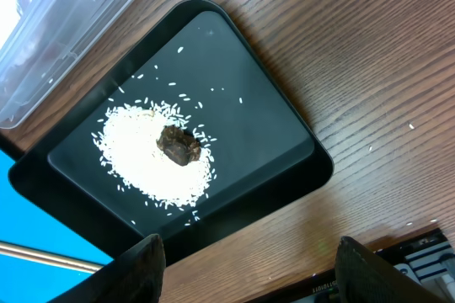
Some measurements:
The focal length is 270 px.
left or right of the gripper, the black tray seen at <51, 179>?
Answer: Left!
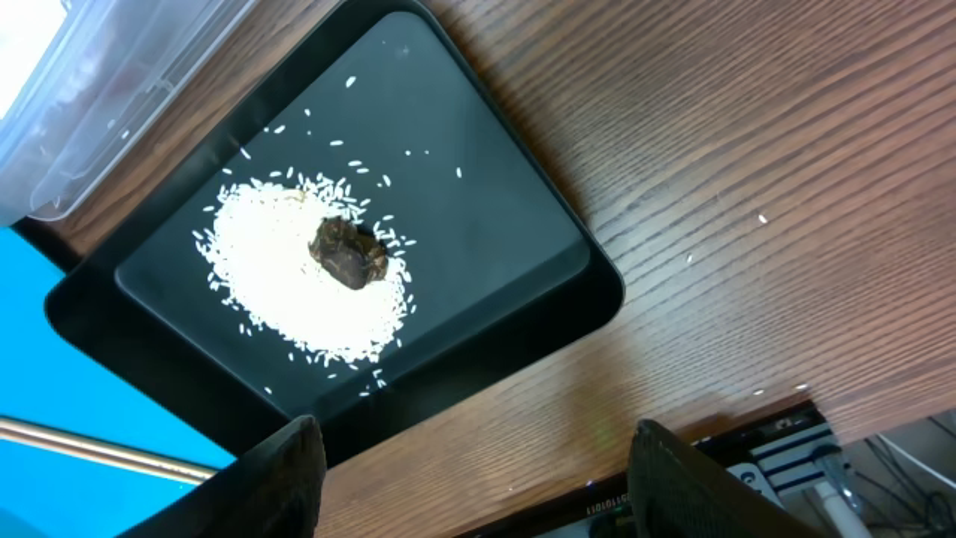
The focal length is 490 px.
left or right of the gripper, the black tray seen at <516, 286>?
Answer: Right!
